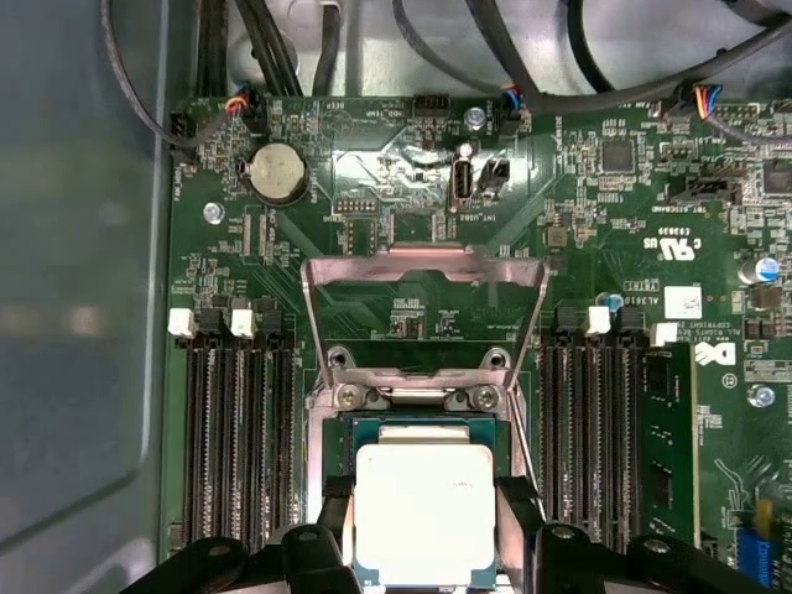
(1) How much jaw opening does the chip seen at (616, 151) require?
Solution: Approx. 0.012 m
